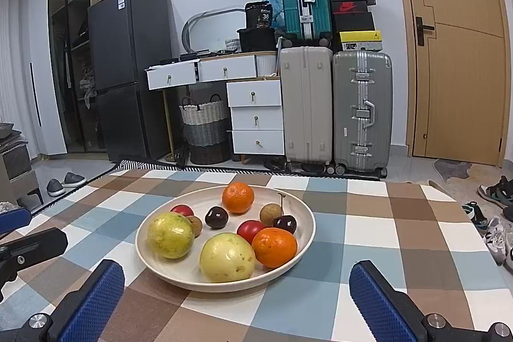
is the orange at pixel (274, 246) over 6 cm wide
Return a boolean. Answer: false
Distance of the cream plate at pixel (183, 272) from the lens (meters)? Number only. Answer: 0.261
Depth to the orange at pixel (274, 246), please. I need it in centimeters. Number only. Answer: 23.4
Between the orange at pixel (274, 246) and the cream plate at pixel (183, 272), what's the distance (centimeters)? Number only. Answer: 9.7
